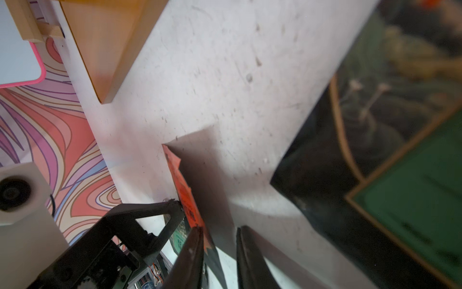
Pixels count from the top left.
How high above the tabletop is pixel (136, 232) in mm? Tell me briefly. It's 40 mm up.
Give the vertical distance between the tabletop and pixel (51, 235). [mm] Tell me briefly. It's 94 mm up.
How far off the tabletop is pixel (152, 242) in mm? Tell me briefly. It's 32 mm up.
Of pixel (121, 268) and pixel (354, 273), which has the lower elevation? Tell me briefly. Pixel (354, 273) is lower.
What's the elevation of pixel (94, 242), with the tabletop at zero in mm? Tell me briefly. Its height is 71 mm.
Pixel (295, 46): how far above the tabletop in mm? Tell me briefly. It's 0 mm up.
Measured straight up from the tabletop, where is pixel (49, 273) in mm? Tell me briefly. It's 97 mm up.
